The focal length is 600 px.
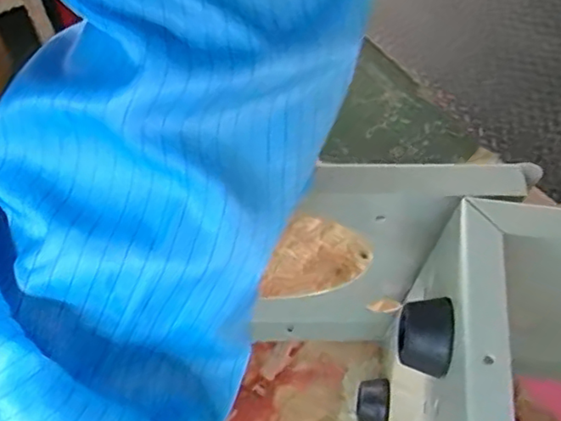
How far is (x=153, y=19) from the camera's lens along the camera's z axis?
0.498 feet

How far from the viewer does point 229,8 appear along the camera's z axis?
0.15m

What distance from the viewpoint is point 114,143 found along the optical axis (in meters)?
0.15

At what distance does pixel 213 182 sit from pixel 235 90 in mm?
25

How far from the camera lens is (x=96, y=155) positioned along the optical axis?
0.15 meters

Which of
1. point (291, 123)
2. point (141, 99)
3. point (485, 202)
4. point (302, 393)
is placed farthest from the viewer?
point (302, 393)

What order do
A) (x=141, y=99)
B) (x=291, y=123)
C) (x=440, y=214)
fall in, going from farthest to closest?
(x=440, y=214) → (x=291, y=123) → (x=141, y=99)

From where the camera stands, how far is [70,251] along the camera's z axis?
0.512 ft

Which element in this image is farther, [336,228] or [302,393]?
[336,228]

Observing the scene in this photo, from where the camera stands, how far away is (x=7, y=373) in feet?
0.48

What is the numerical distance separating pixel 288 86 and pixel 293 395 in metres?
0.28

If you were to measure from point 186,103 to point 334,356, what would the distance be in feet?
0.96

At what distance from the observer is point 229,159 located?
16.1 centimetres

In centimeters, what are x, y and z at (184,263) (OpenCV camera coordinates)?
(-2.6, 1.5, 16.3)

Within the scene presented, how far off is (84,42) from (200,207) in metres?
0.06

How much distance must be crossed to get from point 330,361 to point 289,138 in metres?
0.27

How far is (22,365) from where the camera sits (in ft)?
0.48

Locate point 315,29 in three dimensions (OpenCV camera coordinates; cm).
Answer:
(1.0, -5.0, 16.4)

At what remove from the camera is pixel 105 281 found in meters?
0.16

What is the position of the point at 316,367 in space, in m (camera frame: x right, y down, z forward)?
(0.025, 0.107, 0.406)

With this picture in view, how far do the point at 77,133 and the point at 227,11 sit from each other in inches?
1.96

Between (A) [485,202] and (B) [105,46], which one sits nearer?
(B) [105,46]

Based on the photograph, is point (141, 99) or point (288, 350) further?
point (288, 350)
